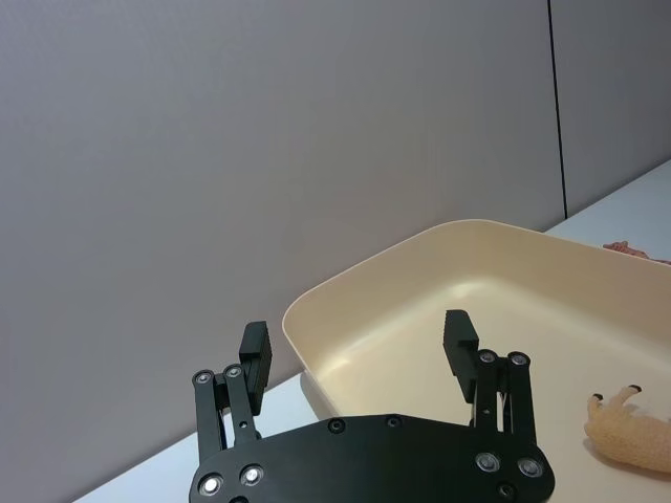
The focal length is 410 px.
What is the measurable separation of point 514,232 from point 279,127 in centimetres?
24.4

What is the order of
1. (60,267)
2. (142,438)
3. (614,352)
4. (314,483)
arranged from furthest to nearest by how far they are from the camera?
(142,438) > (614,352) > (60,267) > (314,483)

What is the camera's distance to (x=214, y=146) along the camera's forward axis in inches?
13.12

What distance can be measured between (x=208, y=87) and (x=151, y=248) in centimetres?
13.5

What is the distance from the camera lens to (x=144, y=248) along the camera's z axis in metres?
0.329

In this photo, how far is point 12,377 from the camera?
30.8cm

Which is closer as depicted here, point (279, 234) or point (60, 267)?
point (60, 267)

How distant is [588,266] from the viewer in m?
0.344

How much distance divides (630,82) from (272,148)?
495 millimetres

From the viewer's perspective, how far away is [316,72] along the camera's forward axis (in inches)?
13.98

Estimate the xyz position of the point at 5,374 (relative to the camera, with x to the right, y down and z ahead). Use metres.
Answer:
(-0.248, 0.097, 0.305)

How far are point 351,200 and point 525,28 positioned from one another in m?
0.273

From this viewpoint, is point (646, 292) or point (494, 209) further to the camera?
point (494, 209)

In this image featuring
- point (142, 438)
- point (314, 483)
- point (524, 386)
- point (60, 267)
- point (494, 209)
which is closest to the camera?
point (314, 483)

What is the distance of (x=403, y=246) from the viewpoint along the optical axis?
43.2 cm

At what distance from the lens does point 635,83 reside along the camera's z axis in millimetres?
543

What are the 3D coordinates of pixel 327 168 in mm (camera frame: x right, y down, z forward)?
(-9, -71, 382)

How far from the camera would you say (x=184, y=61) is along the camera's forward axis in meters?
0.308

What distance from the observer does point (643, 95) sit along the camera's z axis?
0.556 m

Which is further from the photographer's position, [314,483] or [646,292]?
[646,292]

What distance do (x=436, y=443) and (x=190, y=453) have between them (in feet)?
1.060

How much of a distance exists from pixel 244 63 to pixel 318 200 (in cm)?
13.2

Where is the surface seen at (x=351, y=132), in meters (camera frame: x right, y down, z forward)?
(0.013, -0.105, 0.384)
